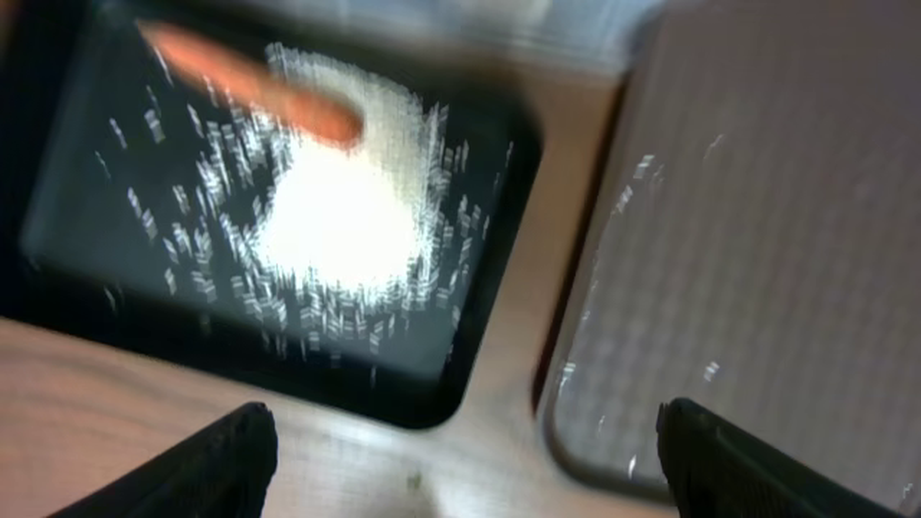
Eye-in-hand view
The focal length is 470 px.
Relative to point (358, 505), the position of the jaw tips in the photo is higher.
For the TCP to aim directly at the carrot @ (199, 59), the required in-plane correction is 0.14 m to the left and 0.06 m up.
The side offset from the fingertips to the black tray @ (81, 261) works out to 0.22 m to the left.
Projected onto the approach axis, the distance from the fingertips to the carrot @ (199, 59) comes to 0.20 m.
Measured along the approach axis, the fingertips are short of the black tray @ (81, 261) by 0.17 m.
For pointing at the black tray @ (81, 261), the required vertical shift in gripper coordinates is down.
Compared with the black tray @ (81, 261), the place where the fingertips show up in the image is lower.
